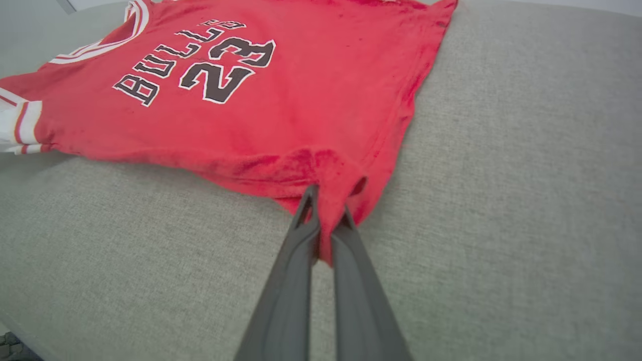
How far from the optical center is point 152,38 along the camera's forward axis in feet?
0.990

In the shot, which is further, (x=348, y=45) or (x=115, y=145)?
(x=348, y=45)

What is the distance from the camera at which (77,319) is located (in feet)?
0.495

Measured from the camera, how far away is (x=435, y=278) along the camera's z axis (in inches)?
5.14

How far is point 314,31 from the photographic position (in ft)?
0.837

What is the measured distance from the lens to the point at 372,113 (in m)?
0.182

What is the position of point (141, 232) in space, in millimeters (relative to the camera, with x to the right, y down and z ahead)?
(-125, 40, 168)

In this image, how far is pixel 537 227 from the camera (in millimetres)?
136

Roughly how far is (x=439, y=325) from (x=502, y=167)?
0.348 ft

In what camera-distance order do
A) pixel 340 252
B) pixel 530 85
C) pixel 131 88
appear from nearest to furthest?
pixel 340 252
pixel 530 85
pixel 131 88

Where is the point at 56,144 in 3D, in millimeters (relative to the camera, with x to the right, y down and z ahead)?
(-244, -29, 215)

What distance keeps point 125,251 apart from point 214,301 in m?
0.078

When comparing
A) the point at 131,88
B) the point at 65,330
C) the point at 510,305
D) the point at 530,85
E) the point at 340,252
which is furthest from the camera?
the point at 131,88

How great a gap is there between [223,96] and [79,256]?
0.536 ft

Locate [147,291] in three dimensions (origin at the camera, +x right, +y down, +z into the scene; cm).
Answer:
(-10.9, 7.3, 15.0)

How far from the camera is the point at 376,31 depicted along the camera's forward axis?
24.4 centimetres

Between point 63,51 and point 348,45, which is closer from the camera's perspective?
point 348,45

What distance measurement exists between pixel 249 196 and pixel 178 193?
2.20 inches

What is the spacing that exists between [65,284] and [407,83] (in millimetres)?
292

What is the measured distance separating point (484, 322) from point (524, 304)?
0.023m

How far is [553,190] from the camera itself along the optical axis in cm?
14.5

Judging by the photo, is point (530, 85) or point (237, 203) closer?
point (237, 203)

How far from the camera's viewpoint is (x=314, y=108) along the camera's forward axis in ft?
0.623
